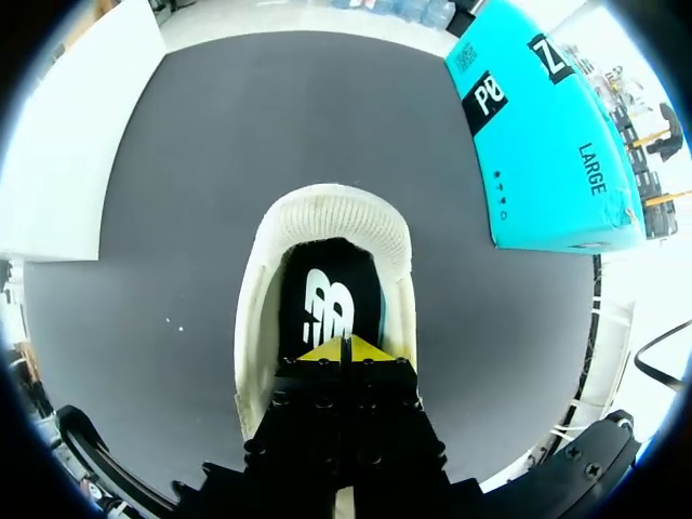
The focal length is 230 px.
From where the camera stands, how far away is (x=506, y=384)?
0.645 feet

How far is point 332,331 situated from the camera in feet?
0.39

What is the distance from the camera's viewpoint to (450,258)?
19.0 cm

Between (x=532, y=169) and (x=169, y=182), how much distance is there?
0.32 m

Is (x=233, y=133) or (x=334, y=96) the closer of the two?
(x=233, y=133)

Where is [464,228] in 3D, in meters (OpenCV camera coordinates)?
(0.110, -0.025, 0.197)

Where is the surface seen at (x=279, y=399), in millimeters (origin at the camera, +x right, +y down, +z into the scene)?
(-23, 50, 65)

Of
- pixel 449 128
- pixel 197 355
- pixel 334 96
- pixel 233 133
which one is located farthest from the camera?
pixel 449 128

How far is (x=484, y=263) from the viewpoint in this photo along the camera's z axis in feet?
0.65

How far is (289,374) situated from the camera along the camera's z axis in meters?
0.07

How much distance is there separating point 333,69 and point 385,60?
74 mm

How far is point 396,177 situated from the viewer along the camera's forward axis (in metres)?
0.19

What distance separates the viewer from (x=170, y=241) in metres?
0.15

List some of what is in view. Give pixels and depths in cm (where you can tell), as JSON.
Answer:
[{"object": "black insole", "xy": [330, 304], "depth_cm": 12.0}, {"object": "shoe", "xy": [337, 211]}]

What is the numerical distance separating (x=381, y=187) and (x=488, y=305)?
15.6 cm

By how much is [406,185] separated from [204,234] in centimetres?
17.1

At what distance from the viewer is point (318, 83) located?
0.18 meters

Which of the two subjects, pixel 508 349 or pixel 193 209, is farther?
pixel 508 349
